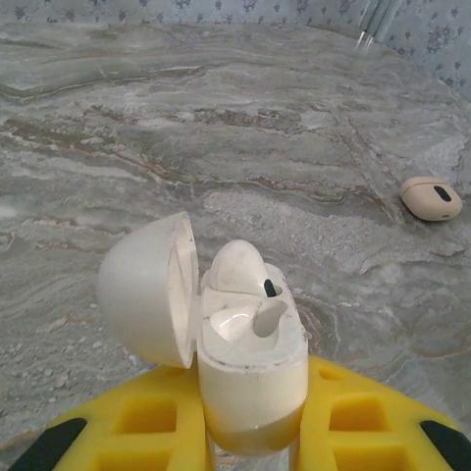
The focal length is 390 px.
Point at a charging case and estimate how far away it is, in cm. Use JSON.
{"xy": [251, 368], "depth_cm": 5.9}
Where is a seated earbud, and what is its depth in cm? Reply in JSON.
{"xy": [243, 267], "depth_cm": 7.4}
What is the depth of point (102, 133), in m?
0.303
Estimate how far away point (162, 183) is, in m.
0.284
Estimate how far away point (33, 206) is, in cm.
23.9
